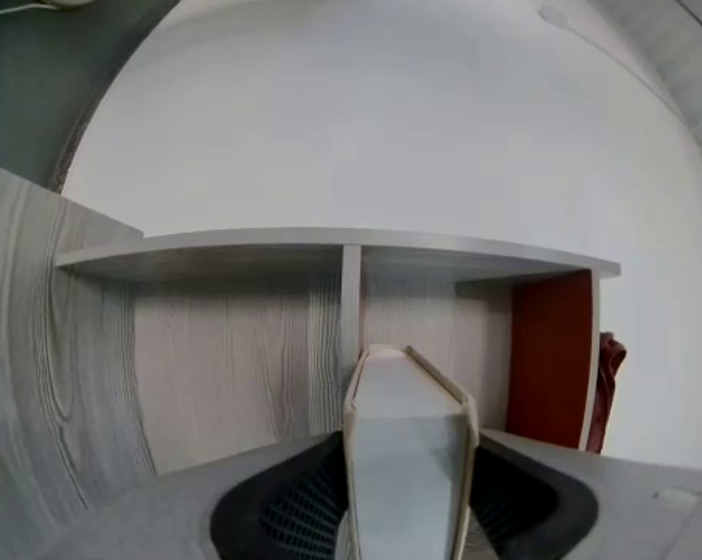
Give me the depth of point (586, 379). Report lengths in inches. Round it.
5 in

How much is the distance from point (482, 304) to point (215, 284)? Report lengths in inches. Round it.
14 in

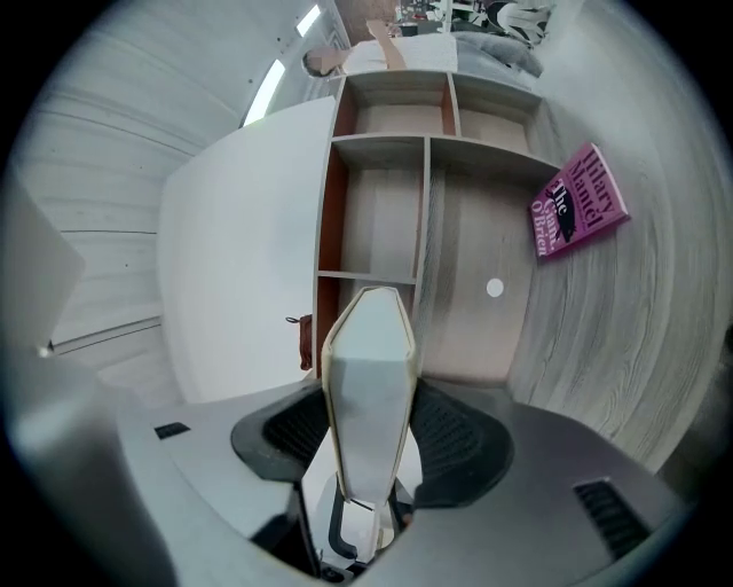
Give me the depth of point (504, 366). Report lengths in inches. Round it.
17 in

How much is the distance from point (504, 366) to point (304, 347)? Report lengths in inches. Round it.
22 in

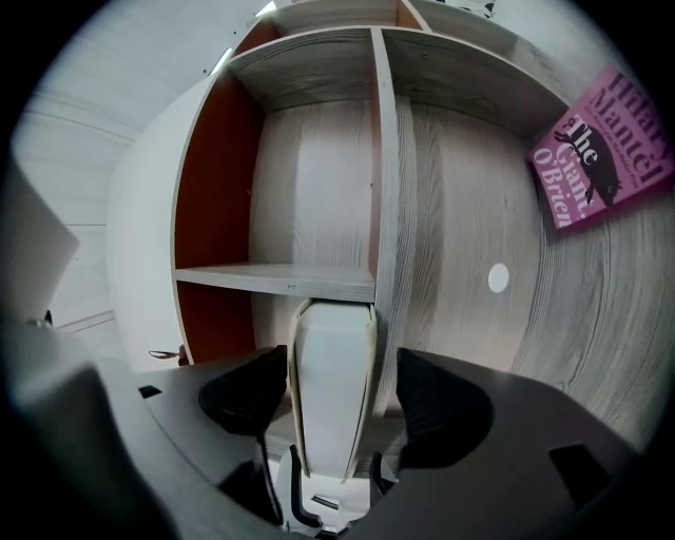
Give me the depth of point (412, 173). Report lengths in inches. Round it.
8 in

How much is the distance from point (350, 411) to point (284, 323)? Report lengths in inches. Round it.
8 in

